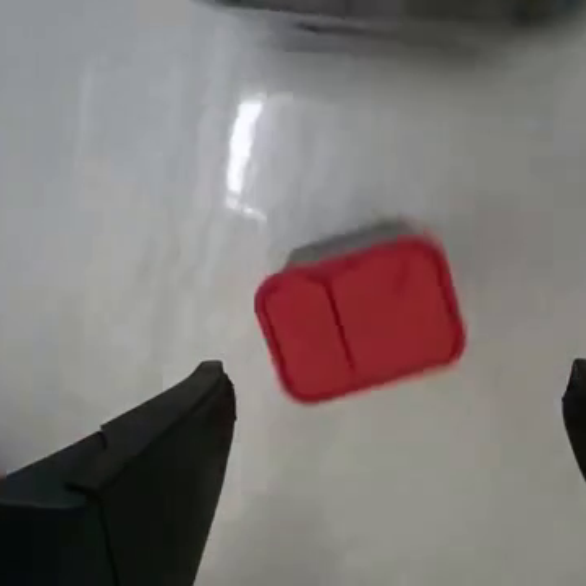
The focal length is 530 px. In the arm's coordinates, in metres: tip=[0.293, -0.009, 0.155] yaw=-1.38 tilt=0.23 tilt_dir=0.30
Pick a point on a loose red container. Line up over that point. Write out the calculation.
Loose red container: at (360, 318)
Where the gripper would land: (387, 332)
Gap right in the image ≈ -0.008 m
Gap up in the image ≈ 0.005 m
Image right, in the arm's axes = (cos(yaw), sin(yaw)) = (cos(-1.38), sin(-1.38)) = (0.190, -0.982)
Image up, in the arm's axes = (-sin(yaw), cos(yaw)) = (0.982, 0.190)
Move = gap right × image right + gap up × image up = -0.008 × (0.190, -0.982) + 0.005 × (0.982, 0.190) = (0.003, 0.009) m
New position = tip + move = (0.293, -0.009) + (0.003, 0.009) = (0.296, 0.000) m
Distance to move = √(0.003² + 0.009²) = 0.009 m
Lined up already (within 0.02 m)? 0.009 < 0.02, so yes
